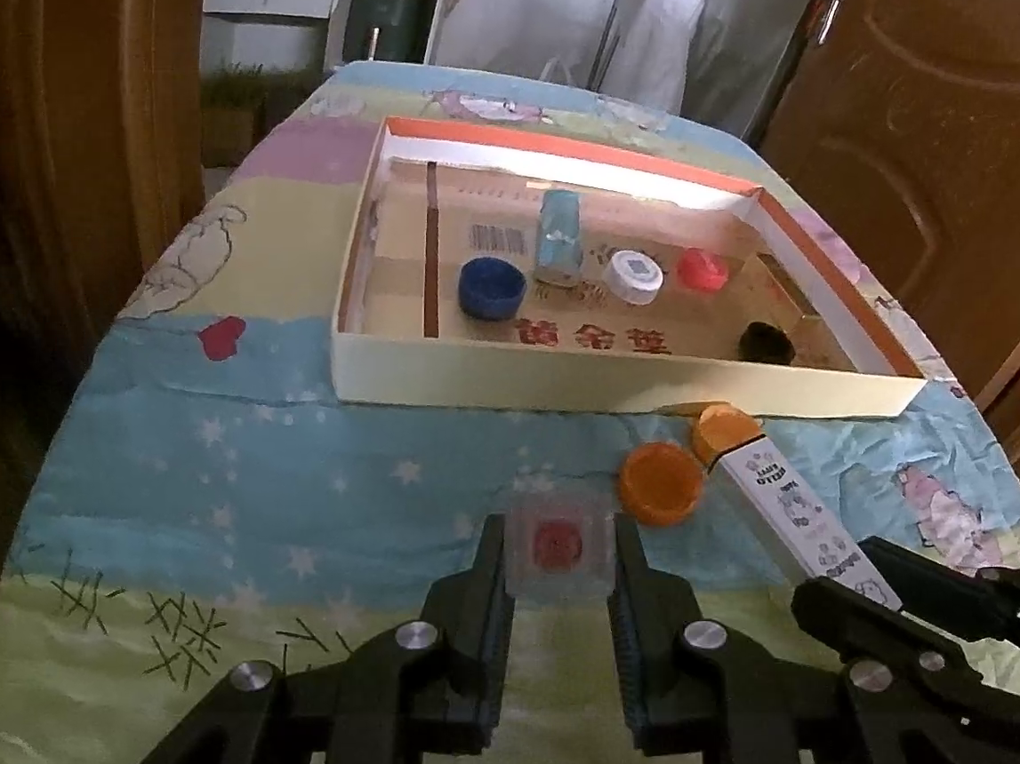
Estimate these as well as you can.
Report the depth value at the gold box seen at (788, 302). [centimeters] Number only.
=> 31.5
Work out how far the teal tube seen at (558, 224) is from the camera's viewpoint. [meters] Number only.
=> 0.286
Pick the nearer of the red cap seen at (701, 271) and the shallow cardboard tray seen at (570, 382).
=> shallow cardboard tray
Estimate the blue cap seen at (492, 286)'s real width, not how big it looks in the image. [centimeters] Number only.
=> 3.2
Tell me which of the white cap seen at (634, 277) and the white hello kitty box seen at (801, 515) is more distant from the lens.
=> white cap
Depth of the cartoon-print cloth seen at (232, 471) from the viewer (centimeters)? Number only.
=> 15.4
